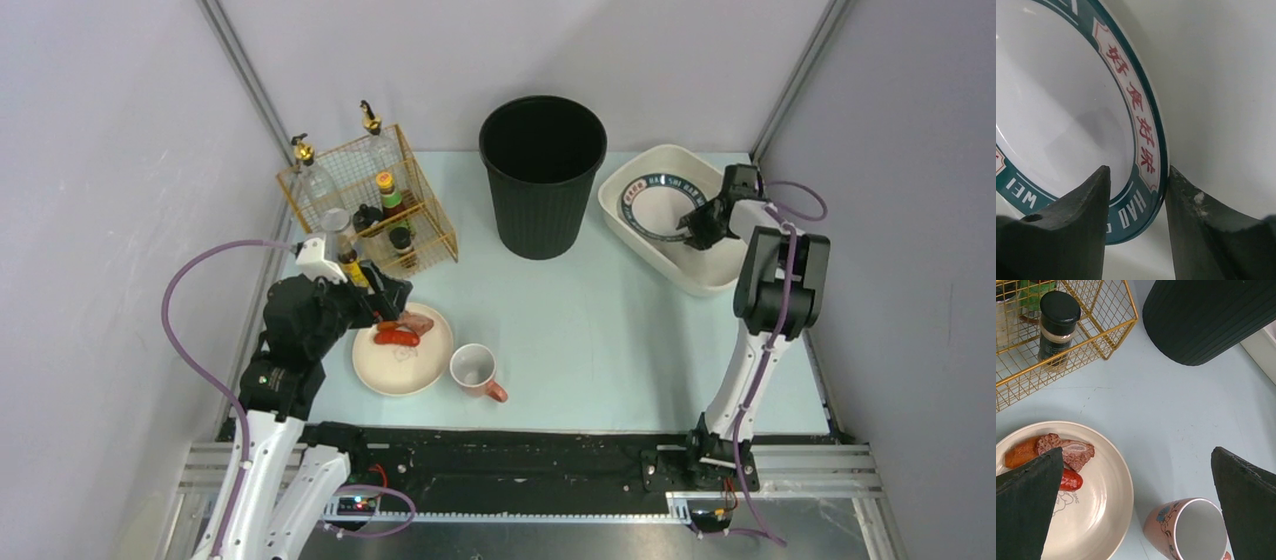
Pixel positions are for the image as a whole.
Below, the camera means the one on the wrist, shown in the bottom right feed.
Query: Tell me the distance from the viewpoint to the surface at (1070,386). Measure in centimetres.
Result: 38.8 centimetres.
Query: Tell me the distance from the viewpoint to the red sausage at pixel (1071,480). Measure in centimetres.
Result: 32.2 centimetres.
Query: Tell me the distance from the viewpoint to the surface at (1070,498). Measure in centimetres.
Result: 33.9 centimetres.
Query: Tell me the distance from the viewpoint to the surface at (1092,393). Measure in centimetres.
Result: 40.0 centimetres.
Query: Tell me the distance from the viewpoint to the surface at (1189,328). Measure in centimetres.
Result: 41.5 centimetres.
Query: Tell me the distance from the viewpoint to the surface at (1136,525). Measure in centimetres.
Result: 36.9 centimetres.
